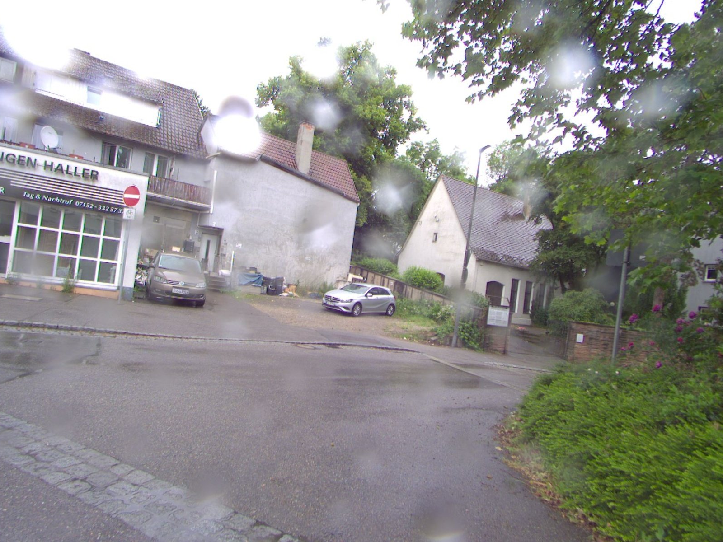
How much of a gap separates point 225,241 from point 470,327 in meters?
14.0

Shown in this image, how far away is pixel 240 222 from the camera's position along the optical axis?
25127mm

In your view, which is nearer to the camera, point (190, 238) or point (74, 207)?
point (74, 207)

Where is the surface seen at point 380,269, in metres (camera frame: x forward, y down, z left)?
(29.74, -0.05, -1.27)

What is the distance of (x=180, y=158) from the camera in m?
24.4

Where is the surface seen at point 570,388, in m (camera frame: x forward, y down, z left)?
(5.56, 1.41, -2.59)

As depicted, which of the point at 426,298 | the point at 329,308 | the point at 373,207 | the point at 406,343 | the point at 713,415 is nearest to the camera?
the point at 713,415

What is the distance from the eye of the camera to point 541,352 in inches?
883

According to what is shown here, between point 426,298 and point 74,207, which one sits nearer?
point 74,207

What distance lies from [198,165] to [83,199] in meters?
13.0

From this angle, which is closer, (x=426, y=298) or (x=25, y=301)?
(x=25, y=301)

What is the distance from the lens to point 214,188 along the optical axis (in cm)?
2428

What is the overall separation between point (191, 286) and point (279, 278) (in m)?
11.0

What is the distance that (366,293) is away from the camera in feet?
67.8

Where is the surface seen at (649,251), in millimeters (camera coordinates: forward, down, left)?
(7219, -294, -4573)

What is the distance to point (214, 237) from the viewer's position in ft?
84.8

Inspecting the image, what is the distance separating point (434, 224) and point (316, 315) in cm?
1882

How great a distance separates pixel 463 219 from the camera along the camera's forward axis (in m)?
32.6

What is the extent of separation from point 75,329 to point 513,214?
113ft

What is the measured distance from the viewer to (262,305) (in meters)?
19.2

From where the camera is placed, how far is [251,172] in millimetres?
25396

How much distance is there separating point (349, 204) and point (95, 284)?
58.5 ft

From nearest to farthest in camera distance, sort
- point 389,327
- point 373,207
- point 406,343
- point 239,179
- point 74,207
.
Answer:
1. point 74,207
2. point 406,343
3. point 389,327
4. point 239,179
5. point 373,207
